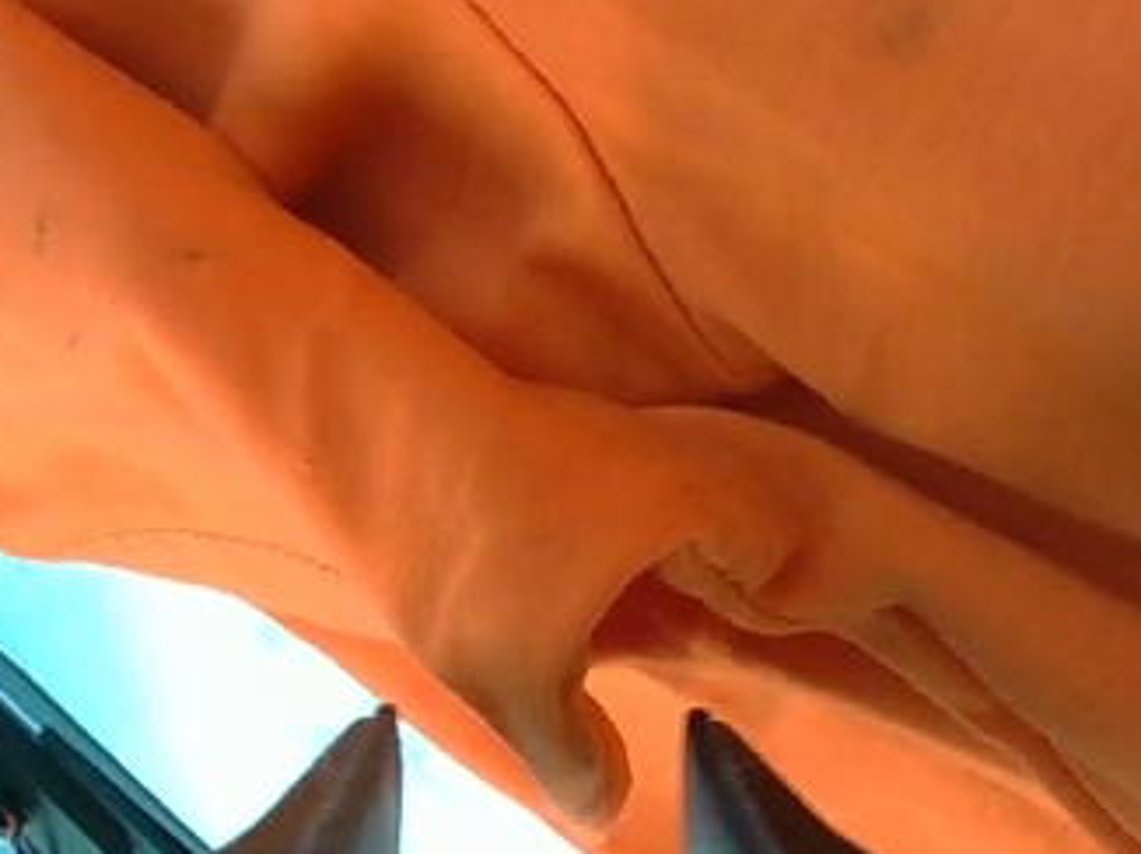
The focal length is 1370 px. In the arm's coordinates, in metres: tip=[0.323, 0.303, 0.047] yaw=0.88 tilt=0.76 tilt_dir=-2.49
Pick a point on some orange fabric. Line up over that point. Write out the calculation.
Orange fabric: pixel (971, 257)
Where the gripper would land: (636, 671)
Gap right in the picture ~ 0.025 m
Gap up in the picture ~ 0.059 m
Picture right, in the arm's axes = (cos(yaw), sin(yaw)) = (cos(0.88), sin(0.88)) = (0.637, 0.771)
Picture up, in the arm's axes = (-sin(yaw), cos(yaw)) = (-0.771, 0.637)
Move = gap right * picture right + gap up * picture up = 0.025 * (0.637, 0.771) + 0.059 * (-0.771, 0.637) = (-0.030, 0.057) m
Target = tip + move = (0.323, 0.303) + (-0.030, 0.057) = (0.293, 0.360) m
Length of the move = sqrt((-0.030)**2 + 0.057**2) = 0.064 m
Lined up to begin with (within 0.02 m)? 0.064 >= 0.02, so no
